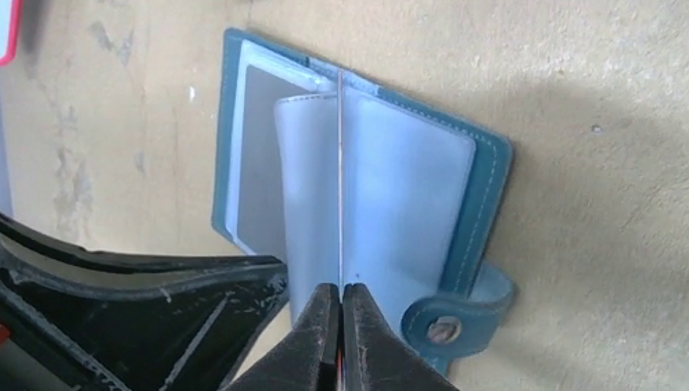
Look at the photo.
Ranking the spot at pixel (265, 250) and the spot at pixel (370, 46) by depth, the farther comes out as the spot at pixel (265, 250).
The camera's distance to the spot at pixel (476, 3) comes out to 18.9 centimeters.
From where the picture was taken, the spot at pixel (316, 218) is about 23.1 centimeters away.
Of the spot at pixel (155, 211) and the spot at pixel (136, 379), the camera is closer to the spot at pixel (136, 379).
The depth of the spot at pixel (595, 180) is 16.7 centimeters.
